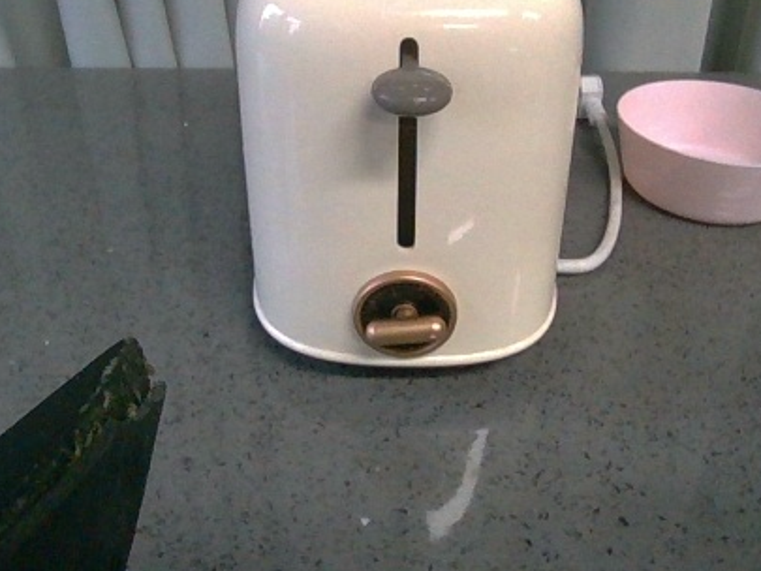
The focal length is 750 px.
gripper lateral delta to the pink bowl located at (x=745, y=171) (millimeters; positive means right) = +179
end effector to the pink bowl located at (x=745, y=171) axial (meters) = 0.261
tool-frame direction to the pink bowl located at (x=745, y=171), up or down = down
